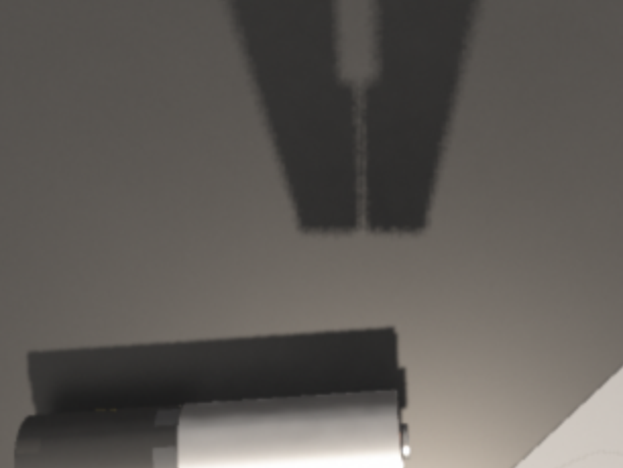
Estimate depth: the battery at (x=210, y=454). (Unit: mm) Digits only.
182
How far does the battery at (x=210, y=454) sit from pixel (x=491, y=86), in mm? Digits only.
78
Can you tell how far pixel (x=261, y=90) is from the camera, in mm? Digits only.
188
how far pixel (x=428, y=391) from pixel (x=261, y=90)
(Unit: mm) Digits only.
61
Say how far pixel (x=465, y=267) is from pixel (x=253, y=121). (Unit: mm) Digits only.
45
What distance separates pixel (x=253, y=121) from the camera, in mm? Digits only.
189
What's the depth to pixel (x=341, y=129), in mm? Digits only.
189
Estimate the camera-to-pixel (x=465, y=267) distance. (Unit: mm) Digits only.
192
